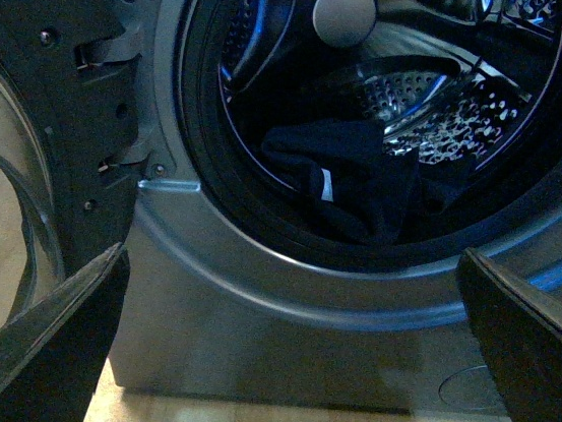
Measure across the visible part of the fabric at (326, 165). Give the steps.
Physical size ≈ 20.0 cm
Endpoints: (263, 140), (441, 212)
Size in the image = sqrt((441 - 263)^2 + (212 - 140)^2) = 192 px
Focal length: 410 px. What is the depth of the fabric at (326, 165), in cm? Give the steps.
Distance from the camera = focal length * physical size / size in the image = 410 * 20.0 / 192 = 42.7 cm
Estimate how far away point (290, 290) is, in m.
0.45
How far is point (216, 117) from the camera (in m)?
0.35
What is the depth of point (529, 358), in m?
0.08
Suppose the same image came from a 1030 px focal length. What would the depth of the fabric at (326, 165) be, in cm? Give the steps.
Distance from the camera = focal length * physical size / size in the image = 1030 * 20.0 / 192 = 107.3 cm
